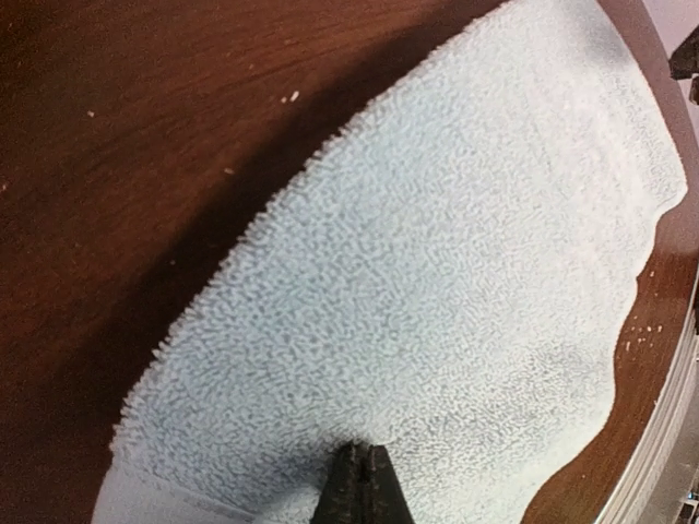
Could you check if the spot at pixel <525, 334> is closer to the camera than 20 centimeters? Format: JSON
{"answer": true}
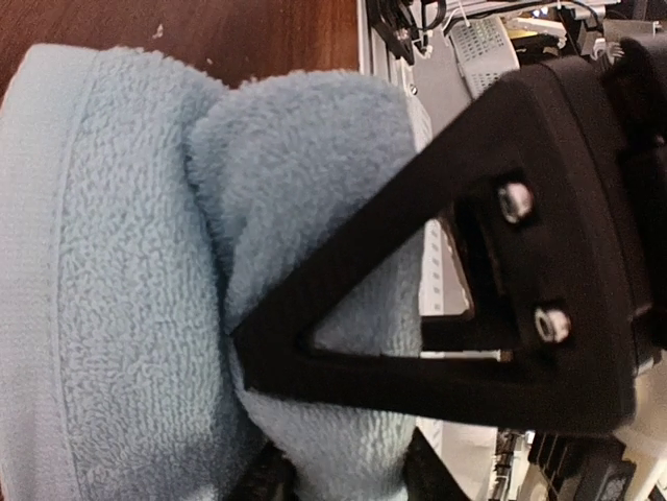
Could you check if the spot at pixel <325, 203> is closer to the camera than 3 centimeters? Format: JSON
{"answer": false}
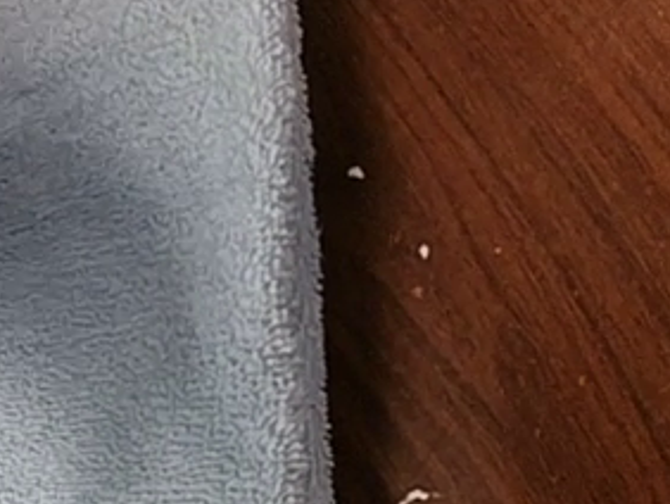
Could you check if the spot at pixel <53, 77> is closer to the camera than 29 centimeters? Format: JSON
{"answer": true}
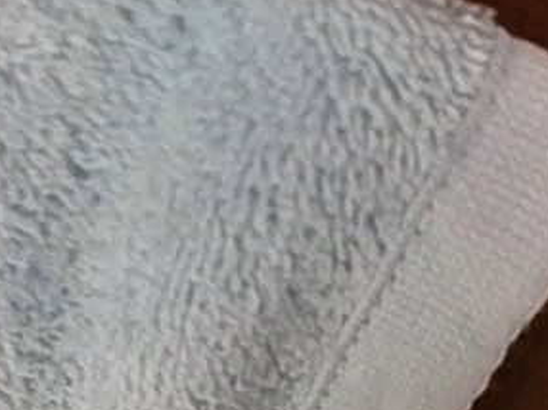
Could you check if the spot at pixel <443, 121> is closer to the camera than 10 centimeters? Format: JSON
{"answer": true}
